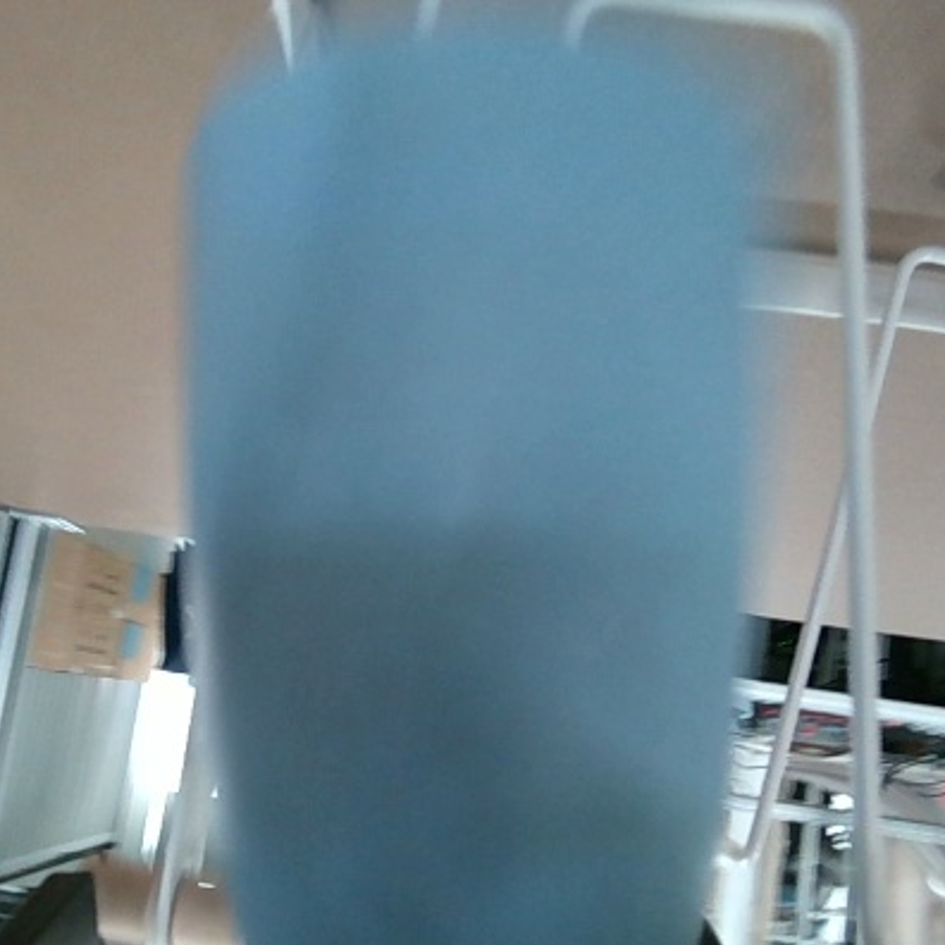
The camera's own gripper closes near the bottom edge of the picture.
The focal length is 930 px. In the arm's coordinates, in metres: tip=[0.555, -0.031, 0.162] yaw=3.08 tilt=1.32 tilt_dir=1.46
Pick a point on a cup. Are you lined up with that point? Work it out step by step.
Cup: at (466, 550)
Spot straight below the gripper: (501, 80)
Offset right in the image ≈ 0.007 m (as if seen from straight overhead; perspective puts the point's pixel left of the landing spot)
Offset up in the image ≈ 0.071 m (as if seen from straight overhead; perspective puts the point's pixel below the landing spot)
Image right, in the arm's axes = (cos(yaw), sin(yaw)) = (cos(3.08), sin(3.08)) = (-0.998, 0.062)
Image up, in the arm's axes = (-sin(yaw), cos(yaw)) = (-0.062, -0.998)
Move = offset right × image right + offset up × image up = 0.007 × (-0.998, 0.062) + 0.071 × (-0.062, -0.998) = (-0.011, -0.070) m
Target = tip + move = (0.555, -0.031) + (-0.011, -0.070) = (0.544, -0.101) m
Length of the move = √((-0.011)² + (-0.070)²) = 0.071 m
Lined up (within 0.02 m)? 0.071 ≥ 0.02, so no
